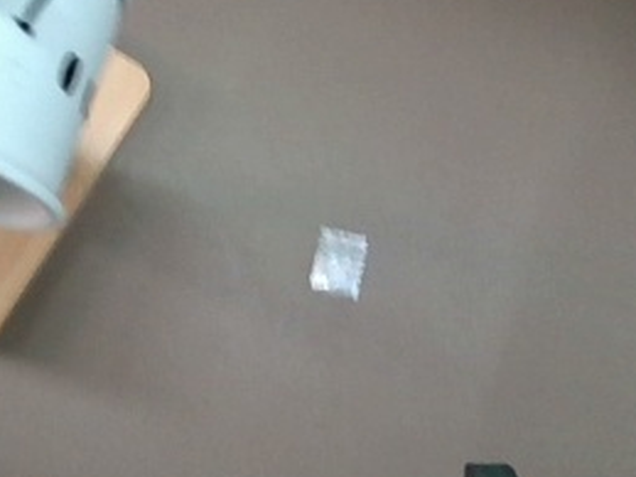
Pixel <386, 28> has a depth from the camera of 50.3 centimeters.
The camera's distance to pixel <278, 350> comes out to 47.2 centimeters.
The straight-line distance between pixel <629, 77> and pixel <278, 350> is 24.1 centimeters.
